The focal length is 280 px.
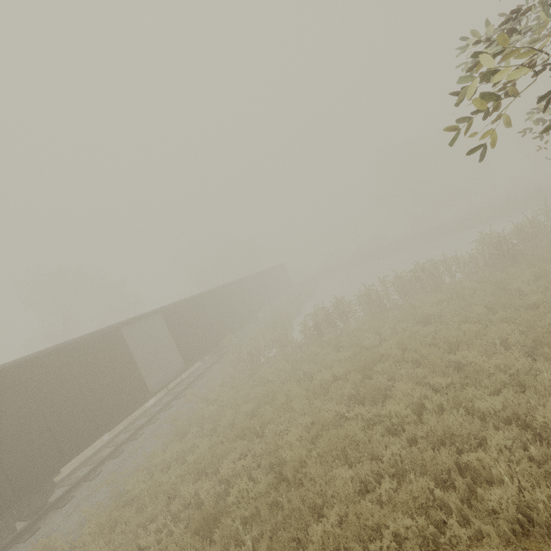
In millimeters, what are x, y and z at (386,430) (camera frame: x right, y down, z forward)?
(2654, 3707, 6609)

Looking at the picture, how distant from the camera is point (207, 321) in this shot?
18719mm

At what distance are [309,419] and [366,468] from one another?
2507mm

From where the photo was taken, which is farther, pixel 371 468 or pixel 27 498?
pixel 27 498

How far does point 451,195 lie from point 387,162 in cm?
1248

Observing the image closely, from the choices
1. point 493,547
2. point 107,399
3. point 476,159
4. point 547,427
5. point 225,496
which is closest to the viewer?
point 493,547

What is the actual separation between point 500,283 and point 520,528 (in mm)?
9465

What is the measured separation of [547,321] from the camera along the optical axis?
7480 millimetres

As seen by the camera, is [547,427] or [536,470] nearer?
[536,470]

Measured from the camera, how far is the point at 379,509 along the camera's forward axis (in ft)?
14.0

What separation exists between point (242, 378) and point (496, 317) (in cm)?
1054

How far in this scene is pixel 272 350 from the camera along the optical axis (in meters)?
18.3

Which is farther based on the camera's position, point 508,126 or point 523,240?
point 523,240

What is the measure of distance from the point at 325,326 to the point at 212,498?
10870 mm

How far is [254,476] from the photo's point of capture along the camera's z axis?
6.86 meters

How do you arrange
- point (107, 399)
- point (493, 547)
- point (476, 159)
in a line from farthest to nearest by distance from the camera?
point (476, 159) → point (107, 399) → point (493, 547)

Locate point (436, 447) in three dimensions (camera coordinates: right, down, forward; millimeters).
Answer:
(3106, 3305, 5301)

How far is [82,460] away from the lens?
12.6 meters

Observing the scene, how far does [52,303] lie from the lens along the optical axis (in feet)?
110

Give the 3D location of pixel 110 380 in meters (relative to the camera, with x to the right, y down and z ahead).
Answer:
(-6.77, 4.33, 11.31)

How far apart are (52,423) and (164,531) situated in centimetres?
559
